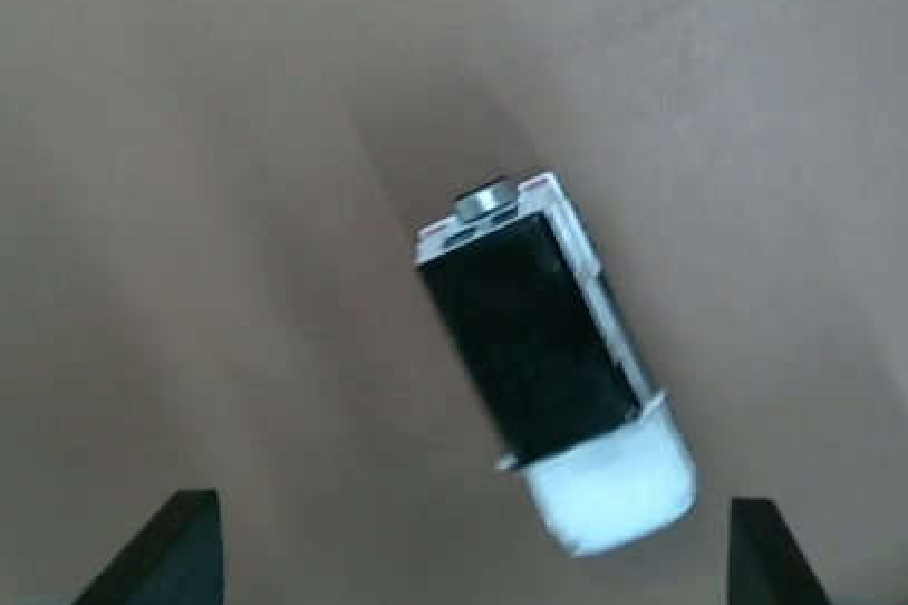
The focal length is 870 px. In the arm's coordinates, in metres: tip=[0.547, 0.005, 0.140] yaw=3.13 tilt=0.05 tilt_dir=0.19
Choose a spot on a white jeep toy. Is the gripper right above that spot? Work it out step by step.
White jeep toy: pixel (549, 365)
Spot straight below the gripper: (515, 370)
Gap right in the image: about 0.010 m
Gap up in the image: about 0.002 m
Image right, in the arm's axes = (cos(yaw), sin(yaw)) = (cos(3.13), sin(3.13)) = (-1.000, 0.012)
Image up, in the arm's axes = (-sin(yaw), cos(yaw)) = (-0.012, -1.000)
Move = gap right * image right + gap up * image up = 0.010 * (-1.000, 0.012) + 0.002 * (-0.012, -1.000) = (-0.010, -0.002) m
Goal = tip + move = (0.547, 0.005) + (-0.010, -0.002) = (0.537, 0.003) m
Length of the move = sqrt((-0.010)^2 + (-0.002)^2) = 0.010 m
Lined up (within 0.02 m)? 0.010 < 0.02, so yes
